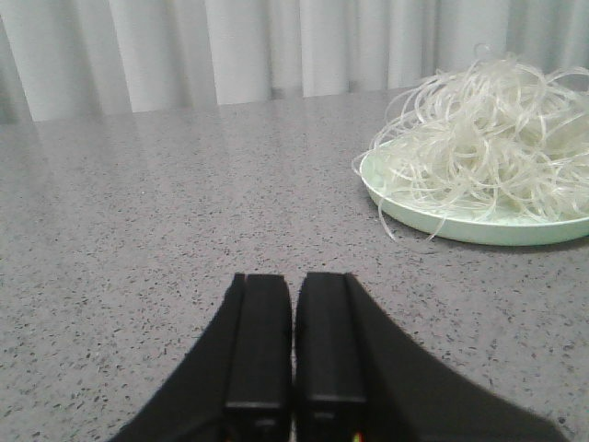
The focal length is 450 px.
Prompt: Figure out whether the spot at x=457, y=190 or the spot at x=575, y=349 is nearer the camera. Reply in plain English.
Response: The spot at x=575, y=349 is the nearer one.

Prompt: Measure how far the spot at x=457, y=190 and the spot at x=314, y=185 are from each other. (Unit: centimetres) Reply in plain English.
Response: Just about 11.9 cm.

Prompt: In this image, is the spot at x=534, y=389 over 40 cm away from the camera?
Response: No

